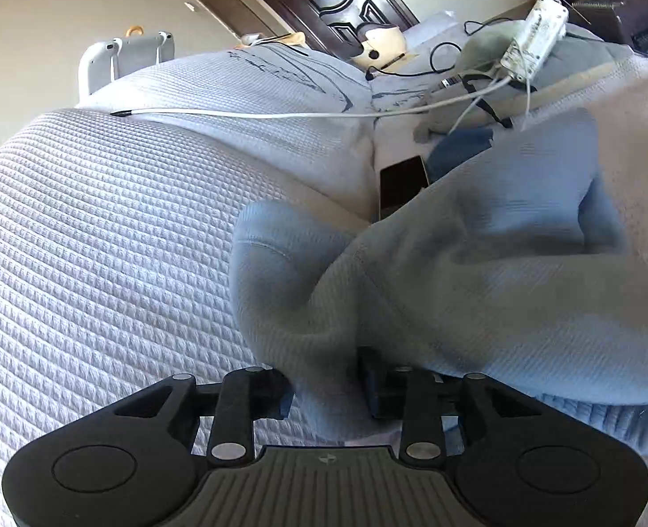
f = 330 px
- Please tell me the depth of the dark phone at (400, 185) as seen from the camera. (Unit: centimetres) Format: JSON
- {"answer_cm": 46.5}
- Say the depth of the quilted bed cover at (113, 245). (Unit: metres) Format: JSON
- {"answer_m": 0.212}
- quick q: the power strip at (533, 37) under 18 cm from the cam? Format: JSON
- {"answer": false}
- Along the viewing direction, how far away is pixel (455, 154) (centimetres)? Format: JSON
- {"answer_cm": 42.9}
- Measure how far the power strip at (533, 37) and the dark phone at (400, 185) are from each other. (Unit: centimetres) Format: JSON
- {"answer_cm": 32.9}
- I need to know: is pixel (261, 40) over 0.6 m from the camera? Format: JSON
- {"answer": true}
